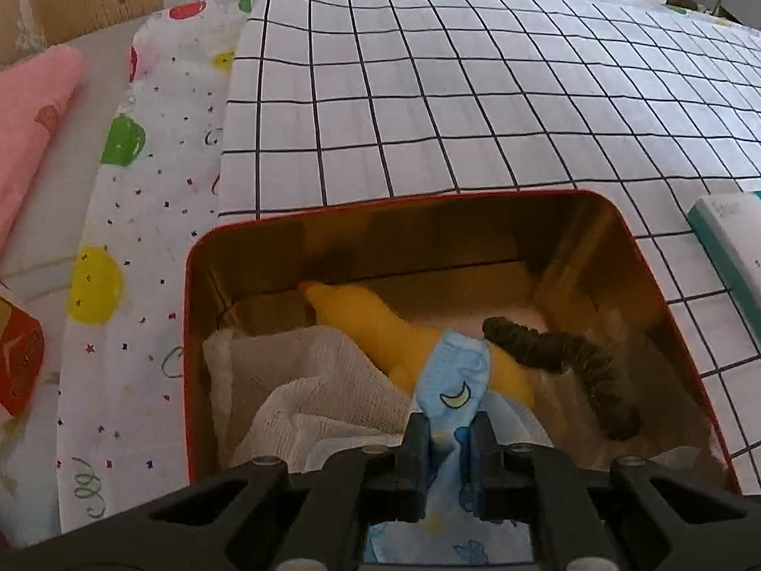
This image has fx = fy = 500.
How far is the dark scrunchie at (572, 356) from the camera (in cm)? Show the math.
True size ≈ 6.4 cm
Opposite edges: (520, 324), (641, 420)
Size in pixels = sqrt((641 - 520)^2 + (420 - 324)^2) = 154 px
Distance from the camera = focal length * true size / size in pixels = 500 * 6.4 / 154 = 20.8 cm
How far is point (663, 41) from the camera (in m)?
0.45
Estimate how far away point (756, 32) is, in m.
0.55
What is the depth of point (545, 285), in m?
0.26
